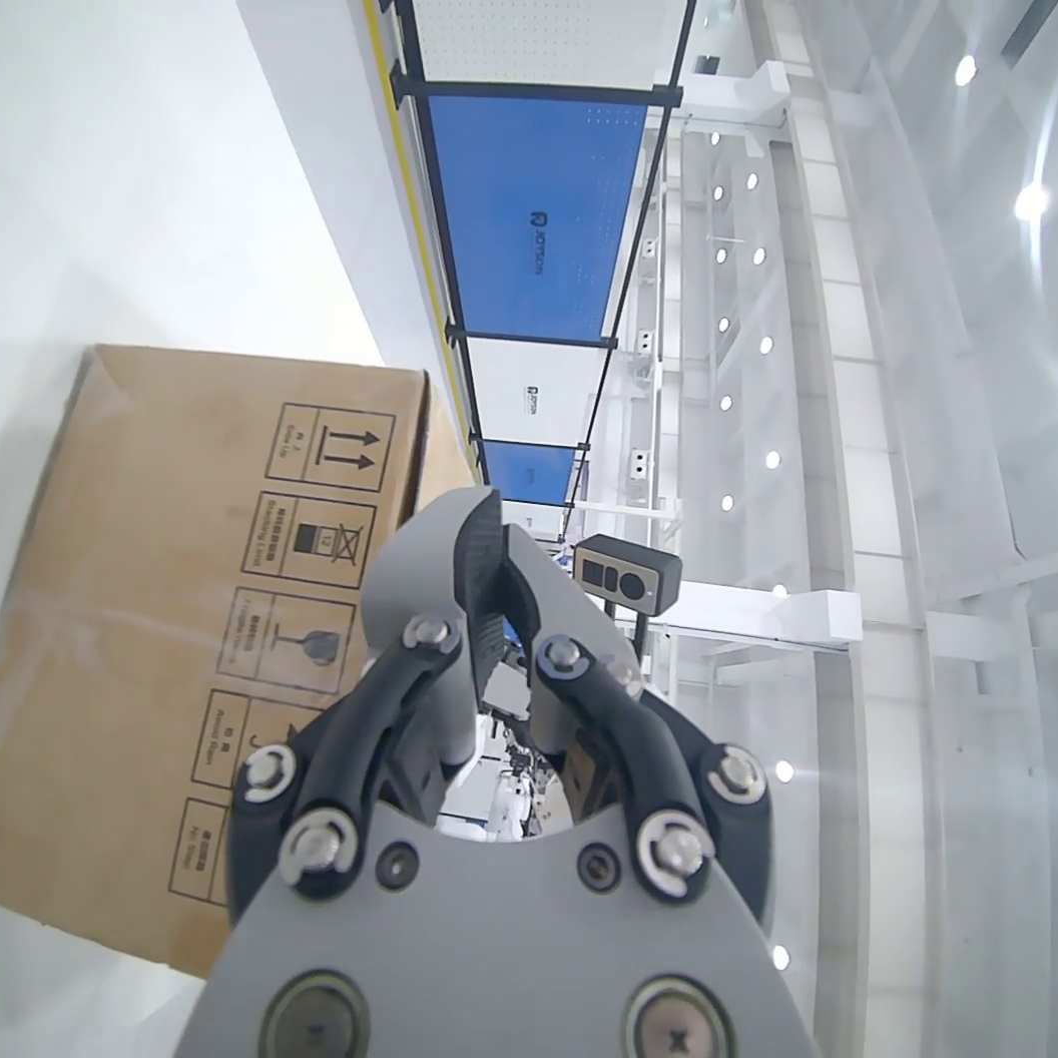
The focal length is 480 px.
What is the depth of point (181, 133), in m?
0.23
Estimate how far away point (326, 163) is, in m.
1.47
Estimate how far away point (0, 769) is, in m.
0.17
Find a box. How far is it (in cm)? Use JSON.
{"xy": [217, 501], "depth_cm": 19.5}
